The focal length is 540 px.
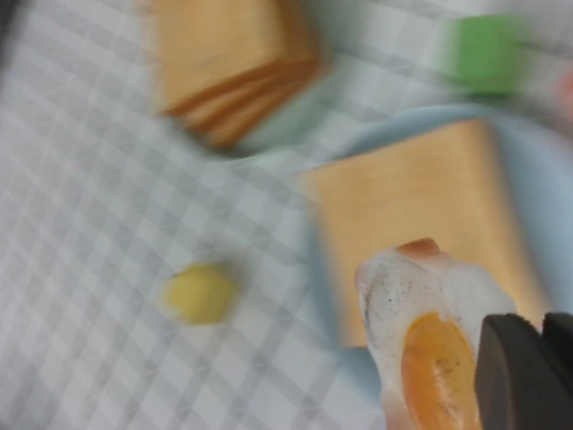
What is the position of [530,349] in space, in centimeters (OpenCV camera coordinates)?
(4.2, 2.3, 9.1)

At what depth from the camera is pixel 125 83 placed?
0.546 metres

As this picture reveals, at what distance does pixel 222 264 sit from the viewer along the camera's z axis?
438mm

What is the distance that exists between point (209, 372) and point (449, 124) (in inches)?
10.56

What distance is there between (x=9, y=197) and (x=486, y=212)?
0.568 metres

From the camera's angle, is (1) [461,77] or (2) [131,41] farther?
(2) [131,41]

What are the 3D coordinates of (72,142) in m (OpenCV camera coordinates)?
(-0.225, -0.076, 0.588)

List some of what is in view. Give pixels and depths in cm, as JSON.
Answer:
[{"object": "toast", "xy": [411, 197], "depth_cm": 29.3}, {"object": "egg", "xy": [430, 340], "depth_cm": 14.7}]

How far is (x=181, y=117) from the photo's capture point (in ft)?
1.349

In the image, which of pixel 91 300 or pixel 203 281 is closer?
pixel 203 281

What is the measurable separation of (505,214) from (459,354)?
0.166 m

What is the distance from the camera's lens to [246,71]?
1.198 ft

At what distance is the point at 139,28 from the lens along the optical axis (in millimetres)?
544

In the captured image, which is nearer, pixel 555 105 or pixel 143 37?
pixel 555 105

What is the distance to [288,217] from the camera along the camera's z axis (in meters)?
0.405

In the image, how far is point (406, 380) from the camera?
0.157 m

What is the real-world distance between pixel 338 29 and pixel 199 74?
0.105 metres

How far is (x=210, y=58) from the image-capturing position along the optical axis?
388 millimetres
